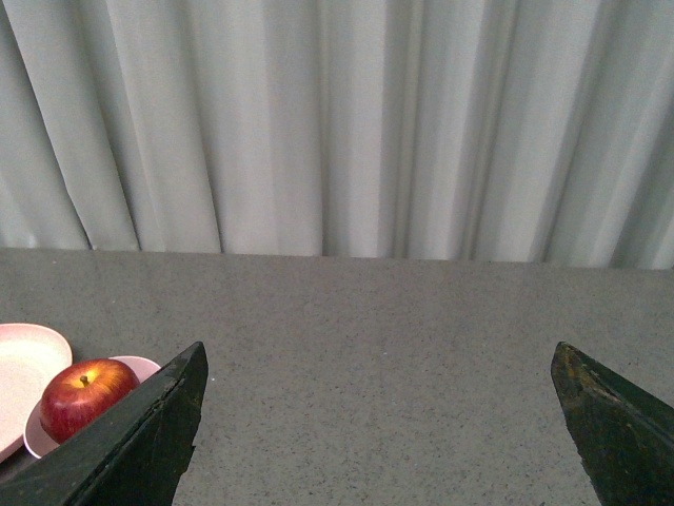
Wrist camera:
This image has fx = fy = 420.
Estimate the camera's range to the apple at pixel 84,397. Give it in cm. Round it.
34

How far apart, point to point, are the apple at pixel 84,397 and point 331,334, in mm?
282

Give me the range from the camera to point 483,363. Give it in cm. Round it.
50

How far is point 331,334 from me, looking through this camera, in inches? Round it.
21

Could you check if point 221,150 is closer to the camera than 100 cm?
Yes.

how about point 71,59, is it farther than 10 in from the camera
Yes.

